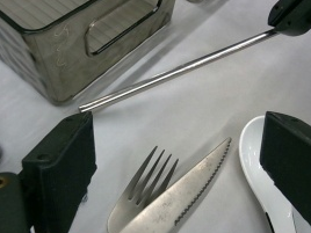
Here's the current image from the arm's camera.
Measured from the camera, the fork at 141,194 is 17 cm away.
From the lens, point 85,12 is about 14 cm away.
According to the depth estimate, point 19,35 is 13 cm from the camera.
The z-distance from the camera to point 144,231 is 15 cm.
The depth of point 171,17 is 25 cm.
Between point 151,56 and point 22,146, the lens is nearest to point 22,146.
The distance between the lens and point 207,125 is 20 cm.
